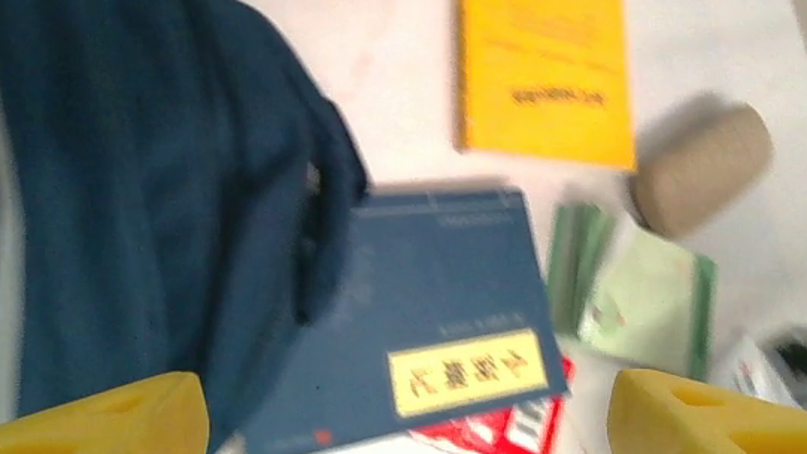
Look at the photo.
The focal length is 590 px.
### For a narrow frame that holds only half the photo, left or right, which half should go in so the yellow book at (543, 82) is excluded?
left

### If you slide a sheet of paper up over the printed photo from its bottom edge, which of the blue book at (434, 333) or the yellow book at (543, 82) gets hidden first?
the blue book

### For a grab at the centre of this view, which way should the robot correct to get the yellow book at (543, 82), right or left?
right

